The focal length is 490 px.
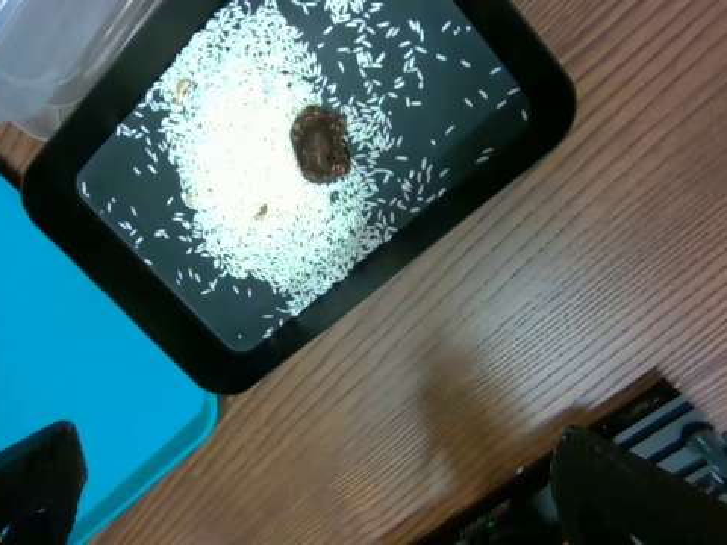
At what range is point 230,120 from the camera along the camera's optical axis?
0.291 metres

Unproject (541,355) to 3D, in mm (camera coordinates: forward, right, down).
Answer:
(341, 118, 55)

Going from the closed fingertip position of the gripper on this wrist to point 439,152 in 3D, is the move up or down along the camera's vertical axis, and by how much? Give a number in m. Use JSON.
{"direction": "up", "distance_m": 0.106}

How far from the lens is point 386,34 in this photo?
0.905ft

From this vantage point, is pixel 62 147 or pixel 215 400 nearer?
pixel 62 147

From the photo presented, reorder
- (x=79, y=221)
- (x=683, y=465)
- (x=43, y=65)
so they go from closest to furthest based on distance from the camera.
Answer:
(x=43, y=65) < (x=79, y=221) < (x=683, y=465)

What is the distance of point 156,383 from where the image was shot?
13.96 inches

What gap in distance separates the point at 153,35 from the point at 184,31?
23 mm

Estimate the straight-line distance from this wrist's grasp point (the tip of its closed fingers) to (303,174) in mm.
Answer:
228

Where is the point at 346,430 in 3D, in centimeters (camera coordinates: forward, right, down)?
(36.5, -1.4, 11.7)

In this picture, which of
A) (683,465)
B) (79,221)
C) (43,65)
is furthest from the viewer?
(683,465)

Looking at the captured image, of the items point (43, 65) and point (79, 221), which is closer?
point (43, 65)

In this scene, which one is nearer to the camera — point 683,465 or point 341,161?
point 341,161

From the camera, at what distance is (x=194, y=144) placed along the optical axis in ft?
0.974

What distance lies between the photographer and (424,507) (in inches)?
14.01

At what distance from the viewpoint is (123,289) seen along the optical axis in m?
0.302

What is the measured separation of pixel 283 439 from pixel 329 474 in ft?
0.149

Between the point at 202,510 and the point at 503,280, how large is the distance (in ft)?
0.989

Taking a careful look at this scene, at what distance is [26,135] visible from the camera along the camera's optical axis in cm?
29.9

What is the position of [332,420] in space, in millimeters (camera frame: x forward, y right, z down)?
(362, -24, 109)

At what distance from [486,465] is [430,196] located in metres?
0.193

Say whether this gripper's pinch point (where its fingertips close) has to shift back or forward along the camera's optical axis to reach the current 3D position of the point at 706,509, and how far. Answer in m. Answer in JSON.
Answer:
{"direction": "back", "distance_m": 0.028}

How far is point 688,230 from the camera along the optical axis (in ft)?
1.025

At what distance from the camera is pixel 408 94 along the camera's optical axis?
286 millimetres

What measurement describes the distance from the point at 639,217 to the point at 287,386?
0.831ft

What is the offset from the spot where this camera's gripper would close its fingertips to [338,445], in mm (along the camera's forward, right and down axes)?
(274, -10, 96)

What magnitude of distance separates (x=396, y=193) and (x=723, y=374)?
246mm
